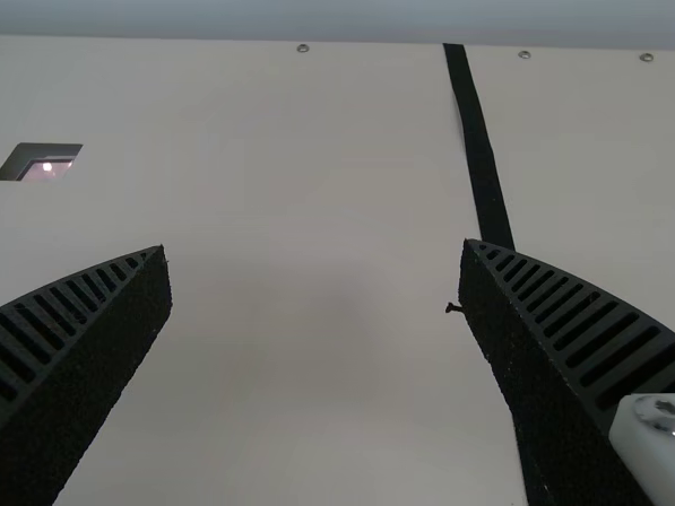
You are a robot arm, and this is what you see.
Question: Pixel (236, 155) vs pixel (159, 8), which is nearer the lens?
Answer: pixel (236, 155)

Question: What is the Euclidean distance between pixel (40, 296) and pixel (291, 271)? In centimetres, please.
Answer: around 23.1 cm

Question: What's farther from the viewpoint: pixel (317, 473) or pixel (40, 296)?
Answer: pixel (317, 473)

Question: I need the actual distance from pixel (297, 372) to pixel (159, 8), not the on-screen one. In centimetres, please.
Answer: around 49.2 cm

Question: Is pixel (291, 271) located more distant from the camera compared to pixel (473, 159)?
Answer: no

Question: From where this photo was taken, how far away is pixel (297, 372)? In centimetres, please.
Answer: around 27.2 cm

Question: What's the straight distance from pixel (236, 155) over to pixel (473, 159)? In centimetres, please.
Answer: around 20.8 cm

